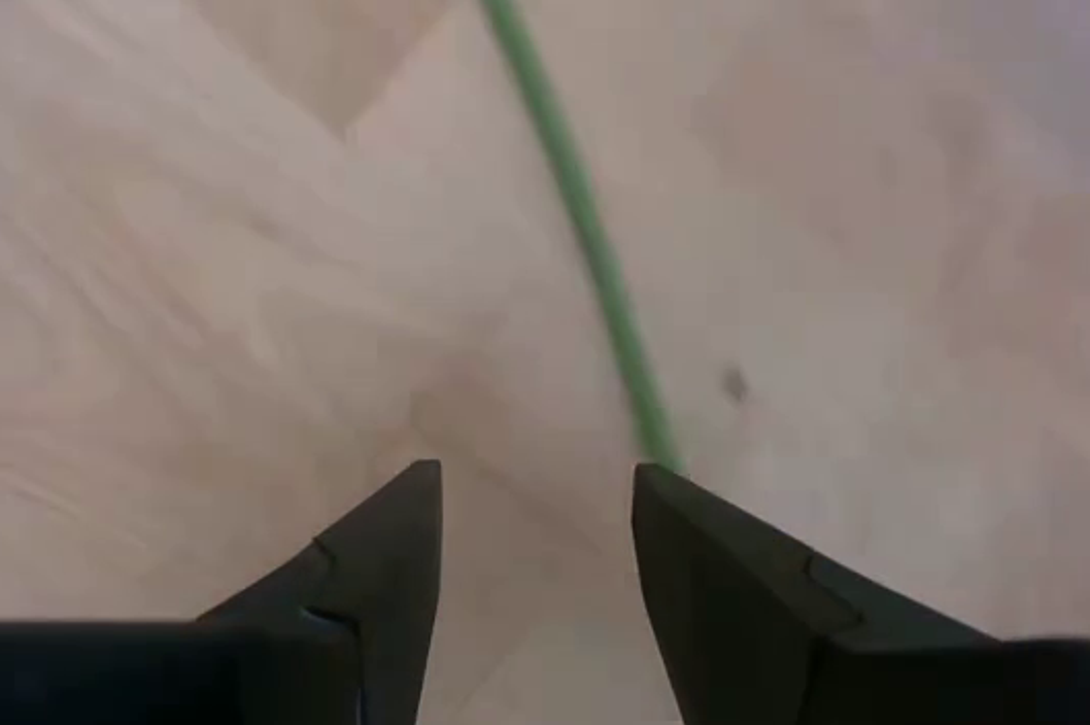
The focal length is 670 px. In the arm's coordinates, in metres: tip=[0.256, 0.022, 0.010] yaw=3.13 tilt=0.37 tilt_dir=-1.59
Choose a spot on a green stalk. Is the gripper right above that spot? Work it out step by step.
Green stalk: at (584, 233)
Going straight down, the gripper lands at: (528, 461)
Error right in the image ~ 0.010 m
Error up in the image ~ 0.048 m
Image right, in the arm's axes = (cos(yaw), sin(yaw)) = (cos(3.13), sin(3.13)) = (-1.000, 0.012)
Image up, in the arm's axes = (-sin(yaw), cos(yaw)) = (-0.012, -1.000)
Move = error right * image right + error up * image up = 0.010 * (-1.000, 0.012) + 0.048 * (-0.012, -1.000) = (-0.011, -0.048) m
Goal = tip + move = (0.256, 0.022) + (-0.011, -0.048) = (0.245, -0.026) m
Length of the move = sqrt((-0.011)**2 + (-0.048)**2) = 0.049 m
Lined up (within 0.02 m)? 0.049 >= 0.02, so no
